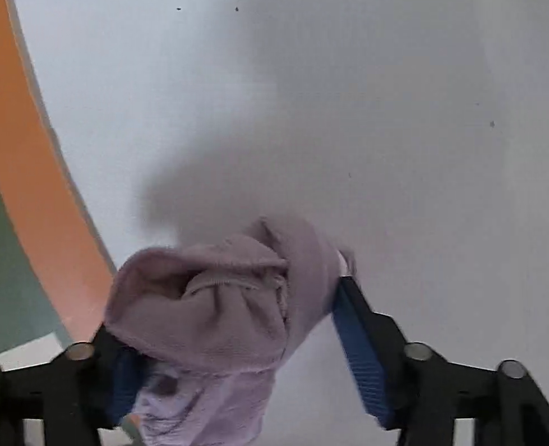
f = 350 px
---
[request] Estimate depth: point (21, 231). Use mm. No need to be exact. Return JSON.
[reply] {"answer_mm": 131}
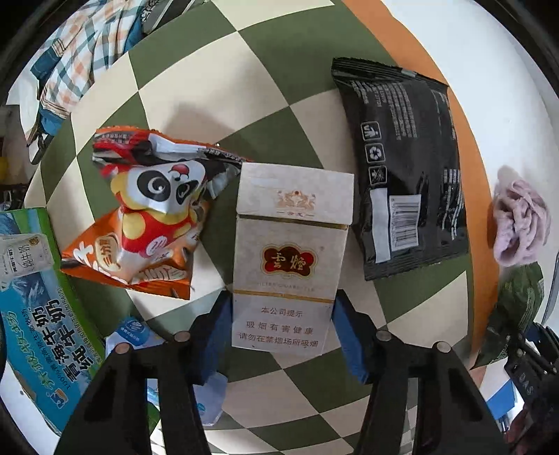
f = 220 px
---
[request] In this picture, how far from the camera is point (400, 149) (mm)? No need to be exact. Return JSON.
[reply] {"answer_mm": 81}
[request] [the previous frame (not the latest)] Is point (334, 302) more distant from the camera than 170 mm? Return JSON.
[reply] {"answer": false}
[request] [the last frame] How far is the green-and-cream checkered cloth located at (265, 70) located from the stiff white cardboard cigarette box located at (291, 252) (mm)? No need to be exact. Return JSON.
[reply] {"answer_mm": 100}
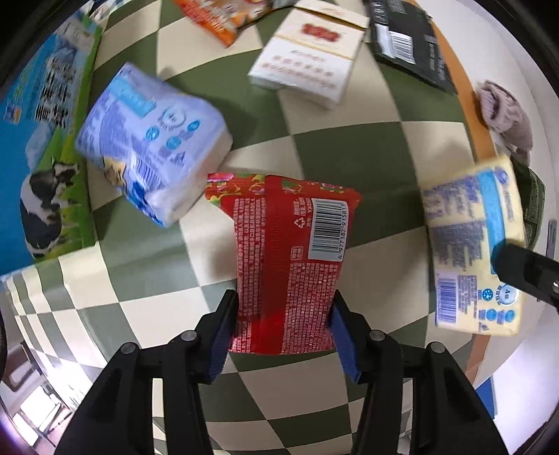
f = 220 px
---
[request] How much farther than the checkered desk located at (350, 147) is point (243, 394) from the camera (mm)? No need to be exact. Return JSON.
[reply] {"answer_mm": 26}
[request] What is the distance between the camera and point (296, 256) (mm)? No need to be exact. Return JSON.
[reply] {"answer_mm": 92}
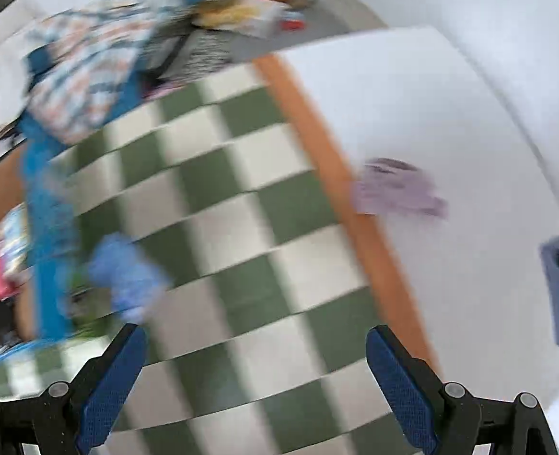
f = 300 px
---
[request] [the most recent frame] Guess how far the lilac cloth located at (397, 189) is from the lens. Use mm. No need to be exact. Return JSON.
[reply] {"answer_mm": 310}
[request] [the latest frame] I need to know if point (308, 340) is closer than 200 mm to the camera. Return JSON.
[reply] {"answer": false}
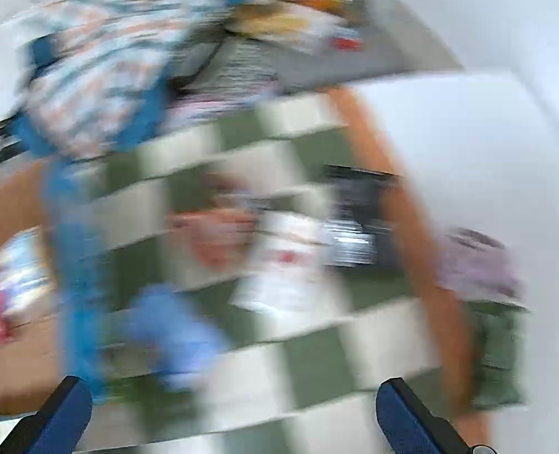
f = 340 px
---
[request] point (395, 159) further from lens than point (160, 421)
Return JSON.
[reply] {"answer": true}
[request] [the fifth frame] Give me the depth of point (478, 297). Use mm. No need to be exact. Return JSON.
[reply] {"answer_mm": 329}
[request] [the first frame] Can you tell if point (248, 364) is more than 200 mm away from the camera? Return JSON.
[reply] {"answer": false}
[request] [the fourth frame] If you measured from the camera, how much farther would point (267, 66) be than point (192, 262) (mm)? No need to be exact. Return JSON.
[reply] {"answer_mm": 79}
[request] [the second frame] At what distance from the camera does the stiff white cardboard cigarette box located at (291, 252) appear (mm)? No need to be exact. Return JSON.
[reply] {"answer_mm": 101}
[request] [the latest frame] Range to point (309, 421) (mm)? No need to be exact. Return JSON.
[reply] {"answer_mm": 289}
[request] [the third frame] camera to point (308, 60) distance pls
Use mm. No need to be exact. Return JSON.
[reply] {"answer_mm": 97}
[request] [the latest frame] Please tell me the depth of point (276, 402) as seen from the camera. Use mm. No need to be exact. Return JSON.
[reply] {"answer_mm": 297}
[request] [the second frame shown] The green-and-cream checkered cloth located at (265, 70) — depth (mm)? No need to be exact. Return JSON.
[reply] {"answer_mm": 91}
